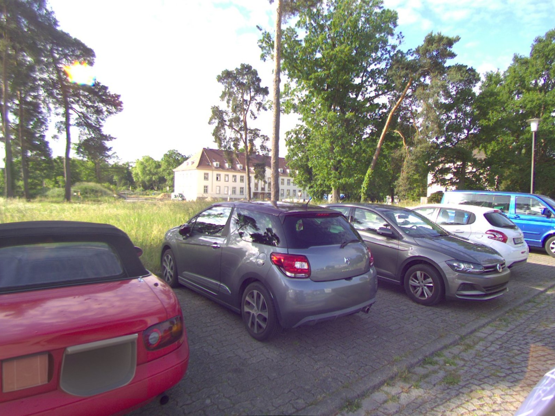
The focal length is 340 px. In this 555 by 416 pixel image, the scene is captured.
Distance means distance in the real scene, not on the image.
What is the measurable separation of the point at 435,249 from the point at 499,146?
60.5 m

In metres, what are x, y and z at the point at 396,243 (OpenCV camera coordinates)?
(1.95, 0.55, 5.61)

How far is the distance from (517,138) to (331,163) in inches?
1342

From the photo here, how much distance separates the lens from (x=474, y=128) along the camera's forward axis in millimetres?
52013

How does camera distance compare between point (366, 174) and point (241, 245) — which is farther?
point (366, 174)

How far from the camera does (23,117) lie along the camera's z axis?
39714mm

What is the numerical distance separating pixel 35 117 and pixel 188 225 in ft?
152

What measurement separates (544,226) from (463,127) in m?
43.0

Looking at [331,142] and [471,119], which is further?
[471,119]

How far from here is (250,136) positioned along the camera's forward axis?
183 ft

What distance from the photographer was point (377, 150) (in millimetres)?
40478

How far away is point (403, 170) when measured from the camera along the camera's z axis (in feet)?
133

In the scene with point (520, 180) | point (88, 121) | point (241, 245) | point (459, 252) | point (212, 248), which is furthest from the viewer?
point (520, 180)

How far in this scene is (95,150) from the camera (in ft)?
134

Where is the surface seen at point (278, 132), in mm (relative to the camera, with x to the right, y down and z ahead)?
(61, -4103, 19479)

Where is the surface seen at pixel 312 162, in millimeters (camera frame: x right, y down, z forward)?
(4524, -5769, 44695)

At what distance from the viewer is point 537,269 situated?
829 centimetres

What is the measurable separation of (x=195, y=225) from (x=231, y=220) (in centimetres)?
88

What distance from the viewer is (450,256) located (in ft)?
16.4

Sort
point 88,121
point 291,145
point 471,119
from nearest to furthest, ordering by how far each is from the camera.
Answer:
point 88,121, point 471,119, point 291,145

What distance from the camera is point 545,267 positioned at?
848 cm

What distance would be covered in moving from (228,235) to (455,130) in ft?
177

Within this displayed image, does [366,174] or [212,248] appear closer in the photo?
[212,248]
